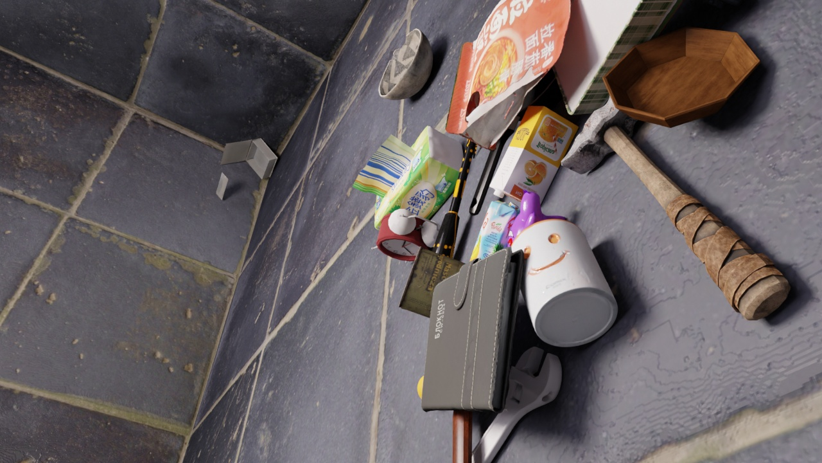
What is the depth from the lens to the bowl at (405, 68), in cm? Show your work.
Opposite edges: (421, 31), (385, 99)
Actual size across the line of sight ~ 18.2 cm
Size in pixels = sqrt((421 - 385)**2 + (99 - 31)**2) = 77 px
Focal length ~ 590 px
Depth = focal length * actual size / size in pixels = 590 * 18.2 / 77 = 139.5 cm
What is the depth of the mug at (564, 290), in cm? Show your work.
Opposite edges: (532, 224), (588, 343)
Actual size across the line of sight ~ 13.2 cm
Size in pixels = sqrt((588 - 532)**2 + (343 - 224)**2) = 132 px
Depth = focal length * actual size / size in pixels = 590 * 13.2 / 132 = 59.0 cm
